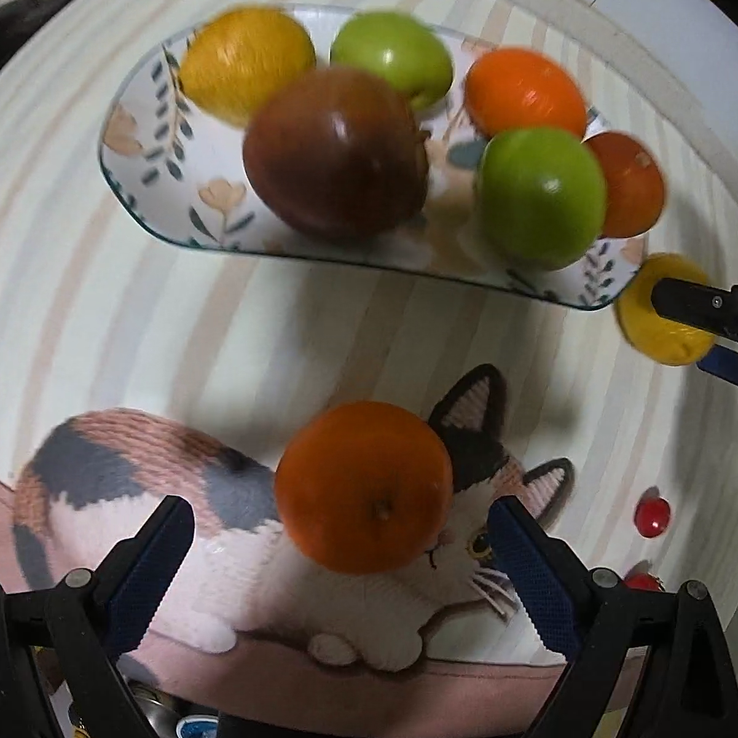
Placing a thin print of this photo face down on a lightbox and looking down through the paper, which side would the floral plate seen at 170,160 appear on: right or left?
right
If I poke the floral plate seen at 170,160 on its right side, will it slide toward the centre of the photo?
no
